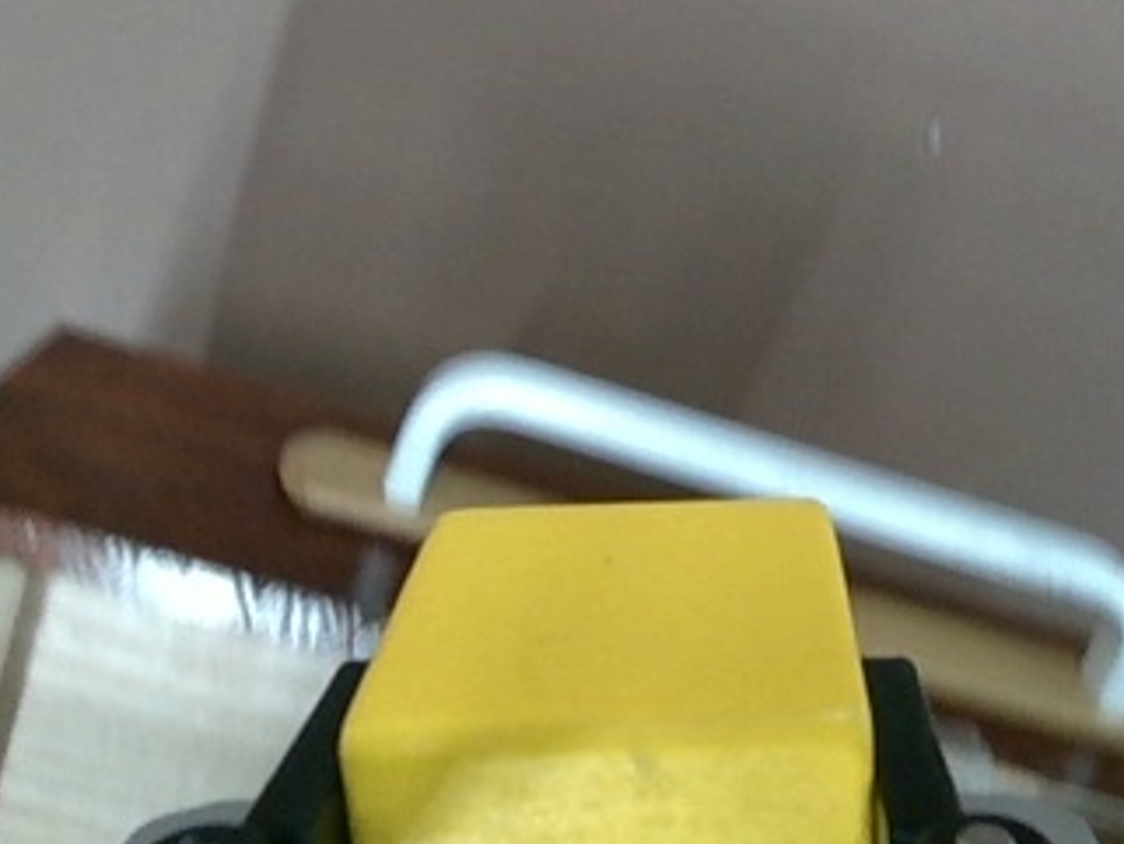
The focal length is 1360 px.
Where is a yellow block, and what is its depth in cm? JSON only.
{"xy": [604, 789], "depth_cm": 12.4}
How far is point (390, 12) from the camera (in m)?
0.385
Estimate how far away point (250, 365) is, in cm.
41.1
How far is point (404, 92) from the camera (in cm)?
39.2
